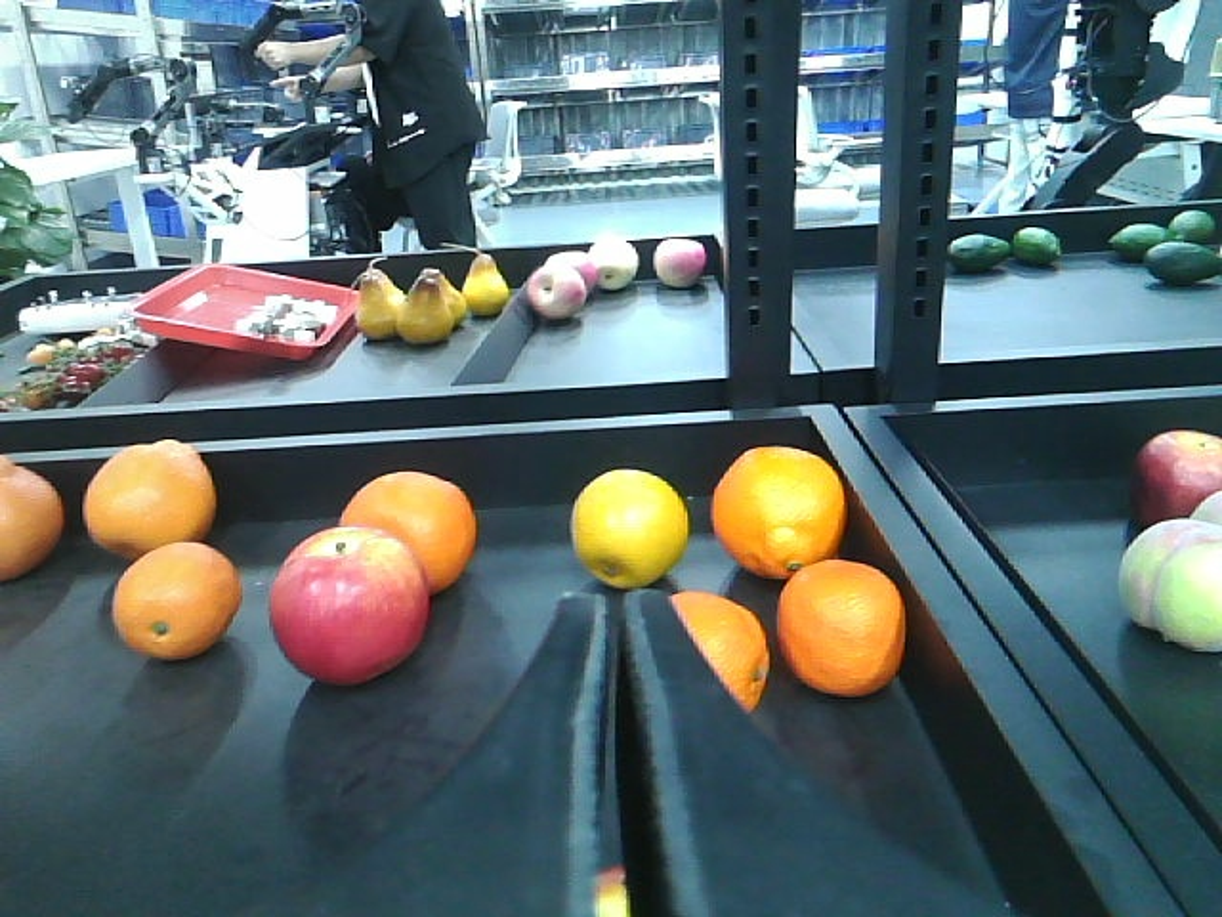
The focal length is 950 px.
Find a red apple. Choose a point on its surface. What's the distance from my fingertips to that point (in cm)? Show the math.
Where the fingertips would meet: pixel (603, 668), depth ~ 12.0 cm
Red apple: pixel (680, 258), depth ~ 143.4 cm
Ahead = object depth - fingertip depth = 143.4 - 12.0 = 131.4 cm
Right of the fingertips ~ 11.8 cm
Down from the fingertips ~ -29.2 cm
Total distance = sqrt(ahead**2 + right**2 + down**2) = sqrt(131.4**2 + 11.8**2 + (-29.2)**2) = 135.1 cm
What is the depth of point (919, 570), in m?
0.55
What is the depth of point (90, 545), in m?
0.81
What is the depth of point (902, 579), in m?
0.56
